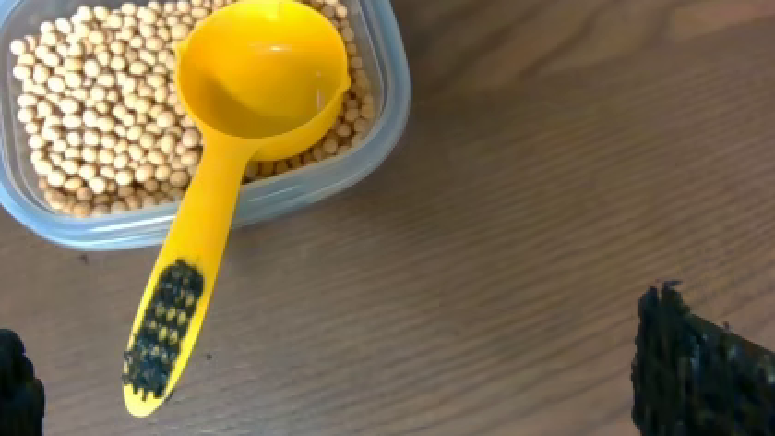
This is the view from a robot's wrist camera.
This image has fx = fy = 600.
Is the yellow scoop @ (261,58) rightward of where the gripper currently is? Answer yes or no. no
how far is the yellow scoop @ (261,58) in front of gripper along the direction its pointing approximately 170mm
